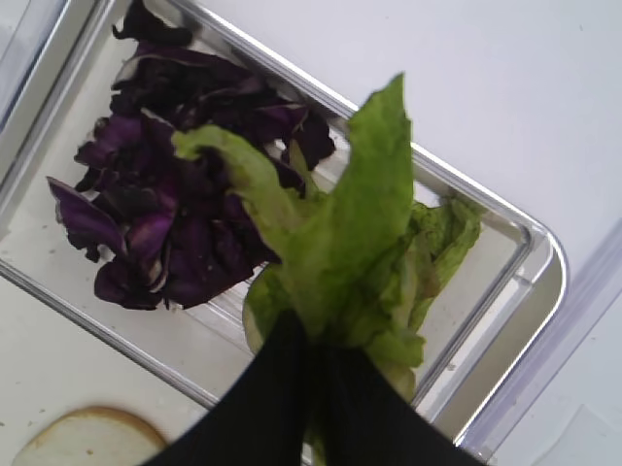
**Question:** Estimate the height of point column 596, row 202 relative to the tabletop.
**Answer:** 0.0 cm

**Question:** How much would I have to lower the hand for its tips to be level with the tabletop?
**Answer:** 12.0 cm

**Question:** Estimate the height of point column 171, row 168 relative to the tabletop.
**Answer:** 2.3 cm

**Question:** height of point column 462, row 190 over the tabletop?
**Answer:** 2.8 cm

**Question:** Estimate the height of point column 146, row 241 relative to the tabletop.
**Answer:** 1.9 cm

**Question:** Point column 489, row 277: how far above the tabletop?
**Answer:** 0.0 cm

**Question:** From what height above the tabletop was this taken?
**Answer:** 23.4 cm

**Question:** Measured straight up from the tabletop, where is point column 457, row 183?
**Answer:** 2.7 cm

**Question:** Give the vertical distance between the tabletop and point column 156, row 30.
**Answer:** 1.8 cm

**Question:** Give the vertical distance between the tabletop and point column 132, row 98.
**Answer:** 2.3 cm

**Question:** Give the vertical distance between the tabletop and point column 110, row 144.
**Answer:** 2.2 cm

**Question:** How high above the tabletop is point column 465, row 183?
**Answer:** 2.8 cm

